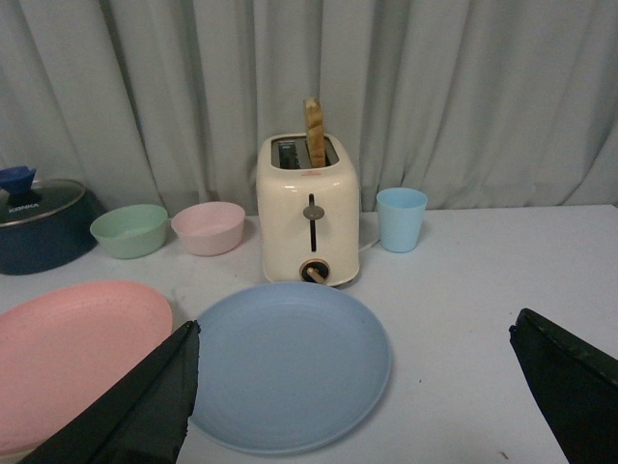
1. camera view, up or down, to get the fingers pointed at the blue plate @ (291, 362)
down
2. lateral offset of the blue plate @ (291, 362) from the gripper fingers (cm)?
left 2.9 centimeters
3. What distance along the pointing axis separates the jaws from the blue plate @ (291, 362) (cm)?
21.9 centimeters
